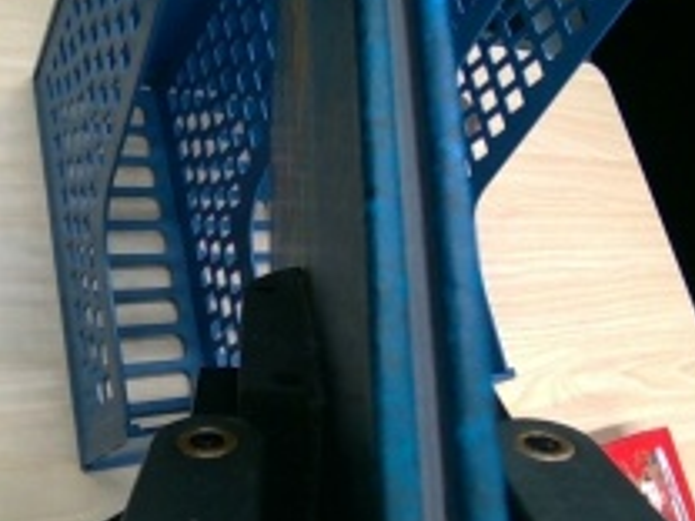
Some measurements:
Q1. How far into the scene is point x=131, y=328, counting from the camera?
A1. 434mm

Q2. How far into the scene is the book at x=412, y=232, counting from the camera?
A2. 70mm

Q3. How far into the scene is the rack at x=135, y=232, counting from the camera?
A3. 463mm

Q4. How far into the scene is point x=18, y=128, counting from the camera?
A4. 446mm

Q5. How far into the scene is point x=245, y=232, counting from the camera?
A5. 399mm

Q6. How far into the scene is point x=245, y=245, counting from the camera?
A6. 399mm

